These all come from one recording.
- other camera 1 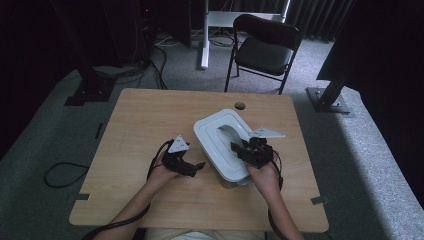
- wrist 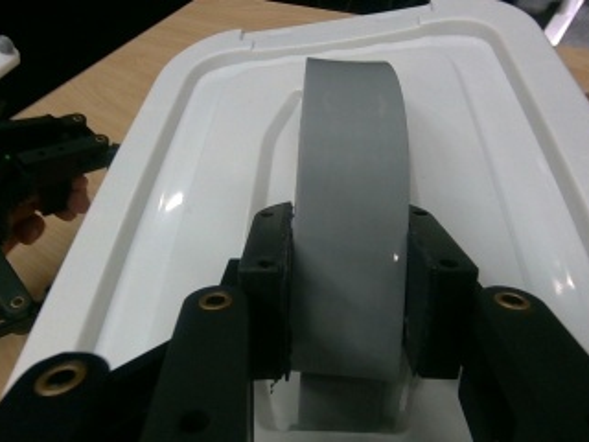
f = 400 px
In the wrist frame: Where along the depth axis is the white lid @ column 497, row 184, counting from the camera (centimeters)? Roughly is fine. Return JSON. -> {"answer_cm": 14}
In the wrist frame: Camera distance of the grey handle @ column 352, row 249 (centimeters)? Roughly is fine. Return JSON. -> {"answer_cm": 9}
